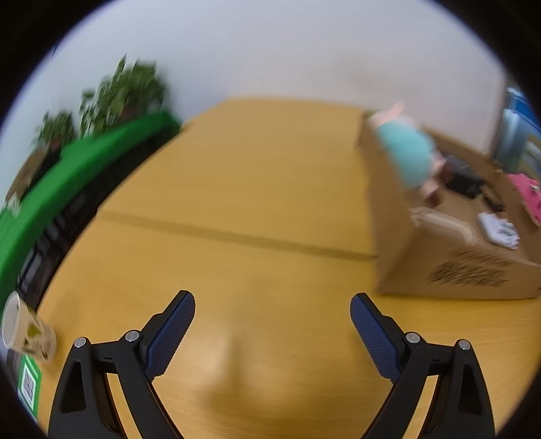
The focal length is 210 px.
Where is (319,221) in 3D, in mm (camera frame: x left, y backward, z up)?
(-55, -237, 14)

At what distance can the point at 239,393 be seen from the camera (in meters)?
0.122

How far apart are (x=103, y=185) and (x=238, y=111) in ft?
2.213

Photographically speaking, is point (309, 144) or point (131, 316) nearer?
point (131, 316)

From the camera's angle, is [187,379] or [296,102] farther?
[296,102]

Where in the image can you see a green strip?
[78, 169]

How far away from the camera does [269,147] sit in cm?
37.5

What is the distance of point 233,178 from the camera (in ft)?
0.992

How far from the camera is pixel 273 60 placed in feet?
2.046

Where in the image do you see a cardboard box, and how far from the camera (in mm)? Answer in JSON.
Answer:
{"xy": [423, 257], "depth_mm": 123}

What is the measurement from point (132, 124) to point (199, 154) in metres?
0.682

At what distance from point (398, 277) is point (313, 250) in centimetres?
9.1

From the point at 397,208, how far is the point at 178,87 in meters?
1.067

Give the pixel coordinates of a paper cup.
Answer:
(24,328)

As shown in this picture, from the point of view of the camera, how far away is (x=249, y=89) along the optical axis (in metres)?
0.738

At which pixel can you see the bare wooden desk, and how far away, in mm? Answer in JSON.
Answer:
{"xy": [237, 189], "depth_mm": 283}

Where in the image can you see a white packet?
[499, 230]

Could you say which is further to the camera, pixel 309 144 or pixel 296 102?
pixel 296 102

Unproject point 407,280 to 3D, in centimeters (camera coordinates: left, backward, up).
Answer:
(-11.7, -14.8, -4.0)

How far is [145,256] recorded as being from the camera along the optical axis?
0.211m

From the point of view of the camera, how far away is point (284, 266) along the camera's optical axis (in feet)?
0.657

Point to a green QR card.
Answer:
[30,385]

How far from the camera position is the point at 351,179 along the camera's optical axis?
29.8cm
